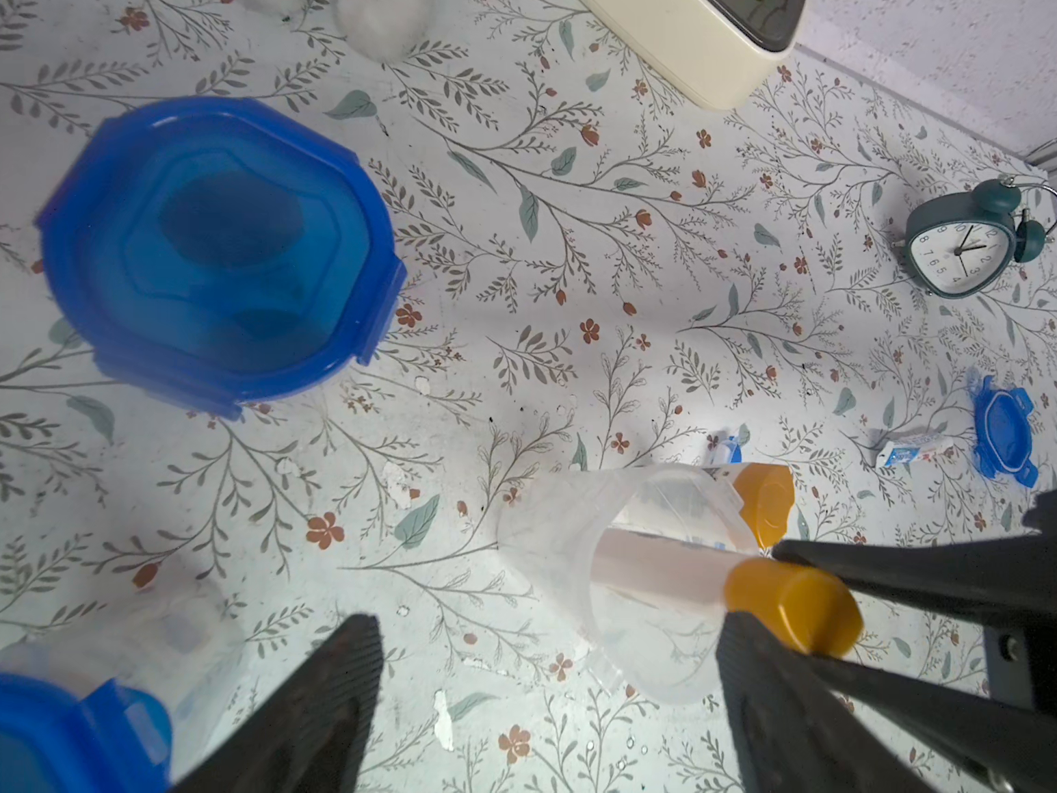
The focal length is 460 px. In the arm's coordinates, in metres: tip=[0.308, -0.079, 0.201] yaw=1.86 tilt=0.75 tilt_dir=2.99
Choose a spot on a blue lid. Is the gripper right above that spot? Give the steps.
Blue lid: at (20, 739)
Going straight down, the gripper lands at: (441, 533)
Gap right in the picture ≈ -0.105 m
Gap up in the picture ≈ -0.021 m
Picture right, in the arm's axes = (cos(yaw), sin(yaw)) = (cos(1.86), sin(1.86)) = (-0.285, 0.958)
Picture up, in the arm's axes = (-sin(yaw), cos(yaw)) = (-0.958, -0.285)
Move = gap right * picture right + gap up * picture up = -0.105 * (-0.285, 0.958) + (-0.021) * (-0.958, -0.285) = (0.050, -0.095) m
Goal = tip + move = (0.308, -0.079) + (0.050, -0.095) = (0.358, -0.174) m
Length of the move = sqrt(0.050^2 + (-0.095)^2) = 0.107 m
Lined up (within 0.02 m)? 0.107 >= 0.02, so no
